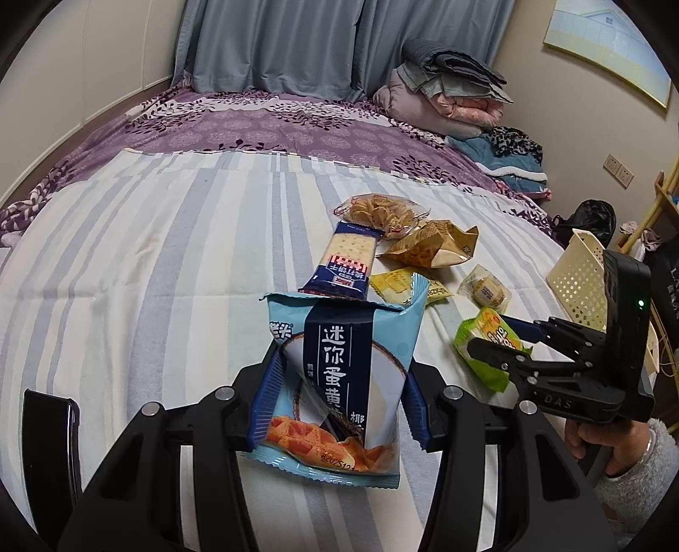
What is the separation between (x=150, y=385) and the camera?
139 mm

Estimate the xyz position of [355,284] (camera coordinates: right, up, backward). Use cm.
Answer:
(1.6, -0.5, -21.8)

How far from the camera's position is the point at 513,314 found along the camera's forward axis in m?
0.273

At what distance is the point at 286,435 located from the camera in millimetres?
88

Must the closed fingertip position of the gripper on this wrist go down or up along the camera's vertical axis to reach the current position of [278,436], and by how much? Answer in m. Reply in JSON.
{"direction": "down", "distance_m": 0.028}

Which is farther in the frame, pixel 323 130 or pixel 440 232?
pixel 323 130

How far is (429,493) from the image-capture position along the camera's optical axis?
0.129 metres

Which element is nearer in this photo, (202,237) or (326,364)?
(326,364)

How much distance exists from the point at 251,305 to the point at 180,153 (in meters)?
0.526

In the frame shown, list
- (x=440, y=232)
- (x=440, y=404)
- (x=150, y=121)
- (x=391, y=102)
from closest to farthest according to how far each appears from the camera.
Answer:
(x=440, y=404) → (x=440, y=232) → (x=150, y=121) → (x=391, y=102)

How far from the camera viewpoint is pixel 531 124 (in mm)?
1006

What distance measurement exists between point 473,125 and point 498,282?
1324mm

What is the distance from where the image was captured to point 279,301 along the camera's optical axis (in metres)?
0.100

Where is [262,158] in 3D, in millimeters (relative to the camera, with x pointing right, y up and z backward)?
(-171, 275, -538)

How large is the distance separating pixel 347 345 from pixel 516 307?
0.302 meters

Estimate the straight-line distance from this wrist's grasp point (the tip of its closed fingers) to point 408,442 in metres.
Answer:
0.102

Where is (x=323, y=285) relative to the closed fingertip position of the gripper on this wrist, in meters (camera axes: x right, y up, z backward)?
(-0.010, 0.029, -0.082)

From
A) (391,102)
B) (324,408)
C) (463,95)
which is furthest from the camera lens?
(391,102)

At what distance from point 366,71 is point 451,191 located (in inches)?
38.45

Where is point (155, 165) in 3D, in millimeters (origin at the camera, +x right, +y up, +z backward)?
(-389, 243, -423)

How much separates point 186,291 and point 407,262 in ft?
0.711

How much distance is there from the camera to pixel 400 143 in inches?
36.14

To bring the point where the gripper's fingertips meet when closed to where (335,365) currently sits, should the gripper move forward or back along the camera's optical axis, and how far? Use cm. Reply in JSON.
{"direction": "back", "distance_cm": 4.2}

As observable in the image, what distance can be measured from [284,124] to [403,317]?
0.880 m

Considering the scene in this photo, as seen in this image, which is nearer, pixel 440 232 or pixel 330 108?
pixel 440 232

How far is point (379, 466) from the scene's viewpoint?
0.276ft

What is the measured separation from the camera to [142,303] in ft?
0.586
